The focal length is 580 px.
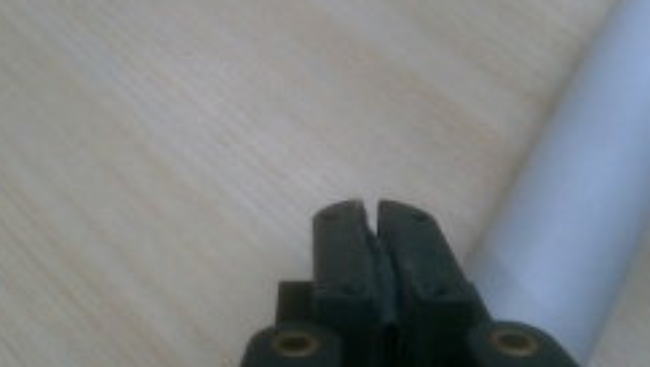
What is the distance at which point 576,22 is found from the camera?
0.15 metres

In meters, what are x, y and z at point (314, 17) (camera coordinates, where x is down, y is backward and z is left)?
(-0.042, -0.148, 0.003)

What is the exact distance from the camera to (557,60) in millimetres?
142

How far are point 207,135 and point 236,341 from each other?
0.05 metres

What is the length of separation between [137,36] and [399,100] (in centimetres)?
6.8

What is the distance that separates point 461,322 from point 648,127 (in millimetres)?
75

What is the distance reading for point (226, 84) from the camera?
0.462 feet

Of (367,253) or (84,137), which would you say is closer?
(367,253)

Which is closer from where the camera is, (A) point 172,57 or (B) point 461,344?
(B) point 461,344

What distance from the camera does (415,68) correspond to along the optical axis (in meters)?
0.14

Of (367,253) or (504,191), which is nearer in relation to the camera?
(367,253)

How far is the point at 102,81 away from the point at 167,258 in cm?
4.9

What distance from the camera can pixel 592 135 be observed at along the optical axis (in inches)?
4.82

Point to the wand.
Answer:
[619,143]

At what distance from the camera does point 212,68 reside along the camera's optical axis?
0.14 m

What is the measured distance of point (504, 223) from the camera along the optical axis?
11.9cm

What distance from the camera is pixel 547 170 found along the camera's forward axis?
0.401 ft

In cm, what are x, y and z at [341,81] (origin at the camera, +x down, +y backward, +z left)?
(-2.4, -14.1, -0.4)
